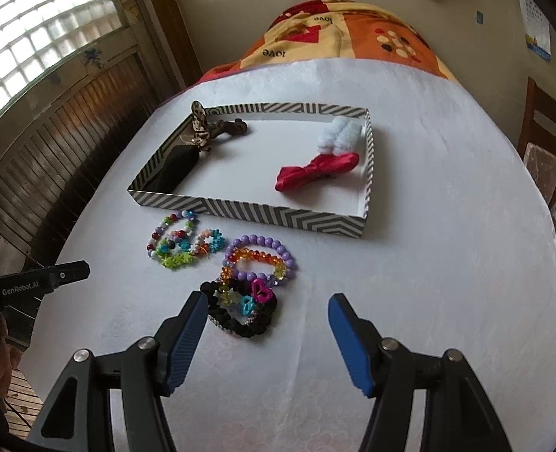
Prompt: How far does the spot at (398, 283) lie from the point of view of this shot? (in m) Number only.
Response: 0.207

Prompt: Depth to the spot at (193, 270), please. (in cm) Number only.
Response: 24.9

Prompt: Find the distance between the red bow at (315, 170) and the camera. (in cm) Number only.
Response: 27.7

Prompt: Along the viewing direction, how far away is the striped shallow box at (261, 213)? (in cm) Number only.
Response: 25.2

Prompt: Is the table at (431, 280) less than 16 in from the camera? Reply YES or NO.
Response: YES

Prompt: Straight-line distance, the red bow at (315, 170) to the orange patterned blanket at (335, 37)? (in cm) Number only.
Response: 42.1

